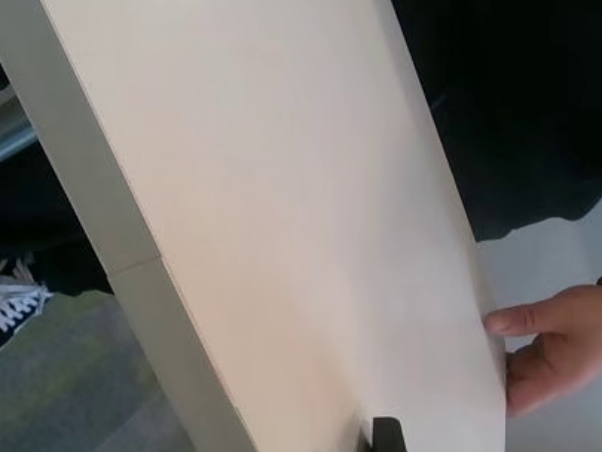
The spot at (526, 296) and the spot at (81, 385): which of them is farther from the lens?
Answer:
The spot at (526, 296).
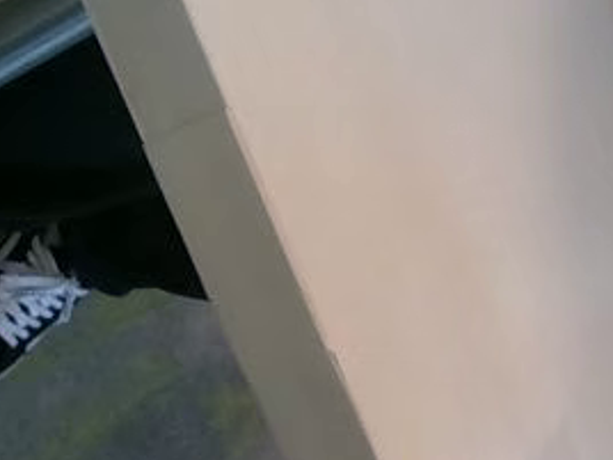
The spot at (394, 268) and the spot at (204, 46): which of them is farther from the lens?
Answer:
The spot at (394, 268).
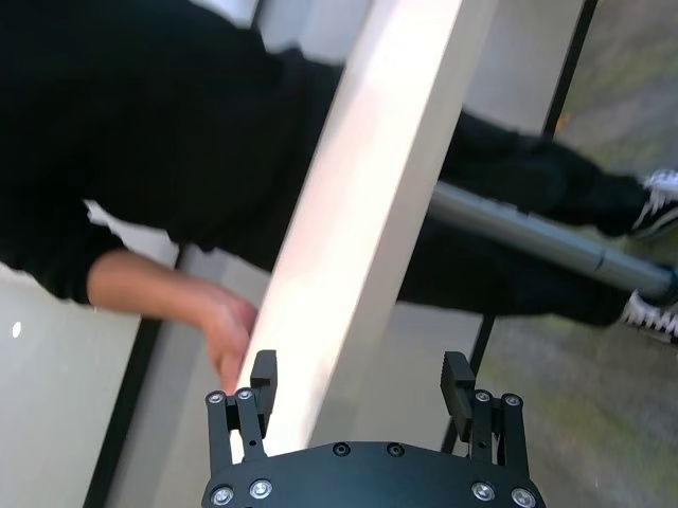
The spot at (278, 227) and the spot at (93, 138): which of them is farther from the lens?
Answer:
The spot at (278, 227).
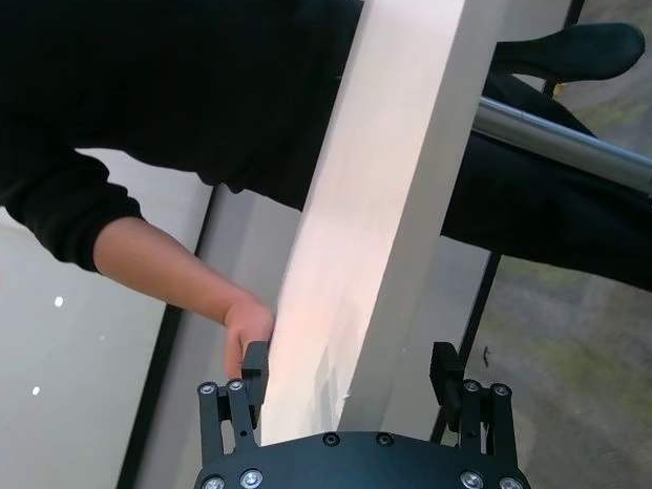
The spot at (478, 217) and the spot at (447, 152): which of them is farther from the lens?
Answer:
The spot at (478, 217).
